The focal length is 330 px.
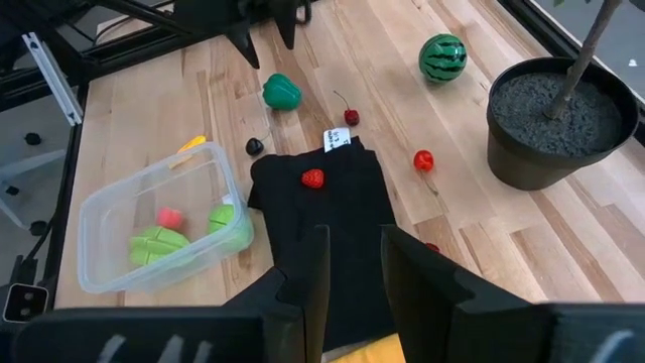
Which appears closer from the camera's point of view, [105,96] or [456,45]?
[456,45]

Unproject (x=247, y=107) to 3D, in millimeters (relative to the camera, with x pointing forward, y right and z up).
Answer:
(508, -128, 116)

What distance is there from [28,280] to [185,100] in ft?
1.058

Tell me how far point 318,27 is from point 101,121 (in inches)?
16.14

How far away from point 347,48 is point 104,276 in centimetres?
45.8

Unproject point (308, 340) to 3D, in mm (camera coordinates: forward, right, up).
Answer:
(64, -4, -31)

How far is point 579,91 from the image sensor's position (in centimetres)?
32.1

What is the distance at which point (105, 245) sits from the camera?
366 mm

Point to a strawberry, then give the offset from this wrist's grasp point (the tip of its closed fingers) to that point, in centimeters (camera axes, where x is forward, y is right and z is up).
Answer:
(313,178), offset (28.9, -2.9, 2.2)

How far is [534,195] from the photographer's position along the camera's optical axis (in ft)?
1.189

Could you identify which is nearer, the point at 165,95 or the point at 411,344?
the point at 411,344

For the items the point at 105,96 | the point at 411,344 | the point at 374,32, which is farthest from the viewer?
the point at 105,96

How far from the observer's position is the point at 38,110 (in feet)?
6.351

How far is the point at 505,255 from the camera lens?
33.7 centimetres

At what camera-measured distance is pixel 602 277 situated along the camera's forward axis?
31.2 centimetres

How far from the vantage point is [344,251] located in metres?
0.353

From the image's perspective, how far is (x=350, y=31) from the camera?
55.5cm

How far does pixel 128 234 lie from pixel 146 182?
104 millimetres
